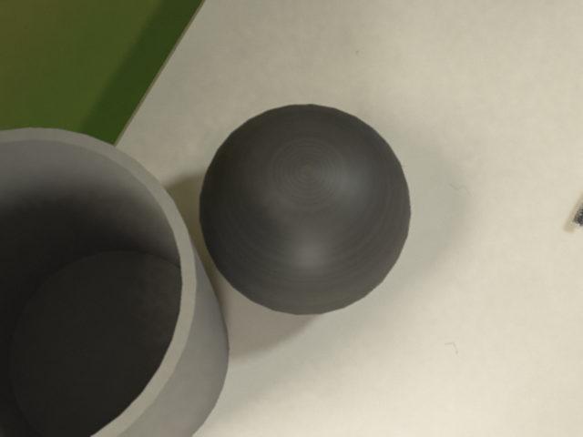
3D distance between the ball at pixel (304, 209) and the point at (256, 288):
3 cm
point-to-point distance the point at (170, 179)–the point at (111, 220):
5 cm
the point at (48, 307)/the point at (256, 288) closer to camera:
the point at (256, 288)
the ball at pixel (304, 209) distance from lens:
21 cm
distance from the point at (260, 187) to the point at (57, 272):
9 cm
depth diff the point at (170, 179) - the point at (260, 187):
7 cm
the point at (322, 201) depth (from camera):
21 cm
